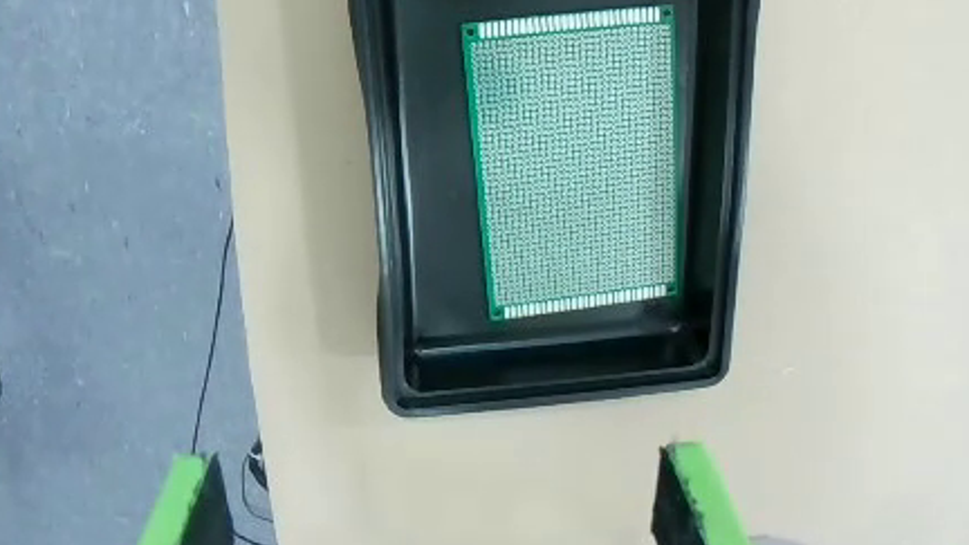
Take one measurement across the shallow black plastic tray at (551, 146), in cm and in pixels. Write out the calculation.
Real span ≈ 13.2 cm
Endpoints: (372, 156), (746, 137)
Apparent span = √((746 - 372)² + (156 - 137)²) = 374 px
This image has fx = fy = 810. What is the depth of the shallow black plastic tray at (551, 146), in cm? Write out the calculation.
Distance = focal length · real span / apparent span = 810 · 13.2 / 374 = 28.6 cm
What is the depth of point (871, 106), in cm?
31.0
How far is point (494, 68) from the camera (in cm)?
28.9
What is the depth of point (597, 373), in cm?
31.2
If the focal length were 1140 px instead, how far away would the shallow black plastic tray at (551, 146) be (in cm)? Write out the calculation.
Distance = focal length · real span / apparent span = 1140 · 13.2 / 374 = 40.2 cm
